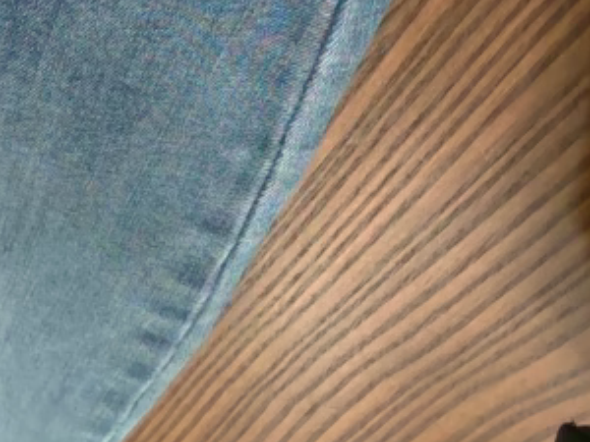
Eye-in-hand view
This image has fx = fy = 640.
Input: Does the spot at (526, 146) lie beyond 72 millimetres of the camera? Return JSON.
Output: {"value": true}
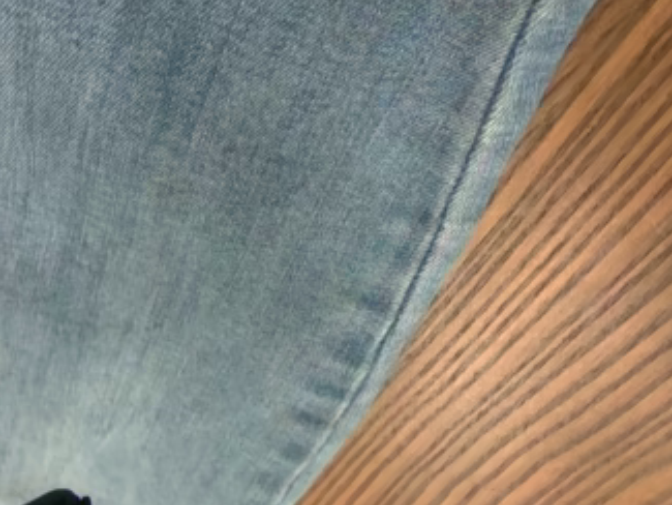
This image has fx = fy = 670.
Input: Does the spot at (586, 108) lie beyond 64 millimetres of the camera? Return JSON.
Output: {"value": true}
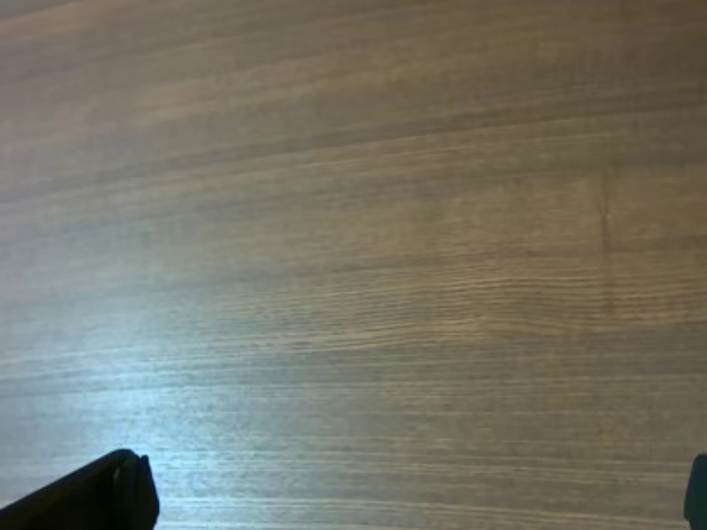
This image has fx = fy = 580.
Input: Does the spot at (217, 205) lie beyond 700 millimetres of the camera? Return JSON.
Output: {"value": false}
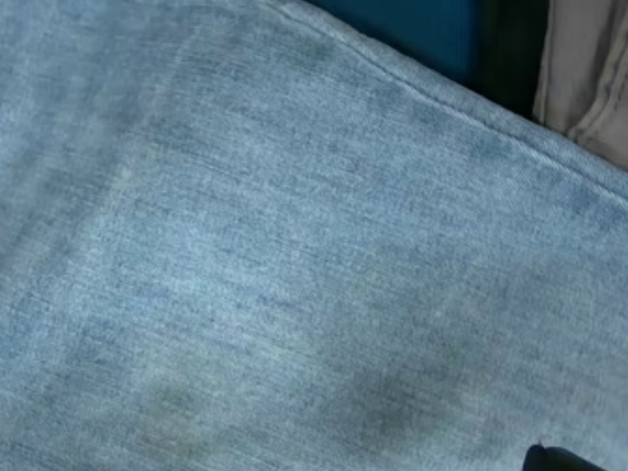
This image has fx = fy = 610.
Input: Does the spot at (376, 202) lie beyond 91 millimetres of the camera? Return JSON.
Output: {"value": true}
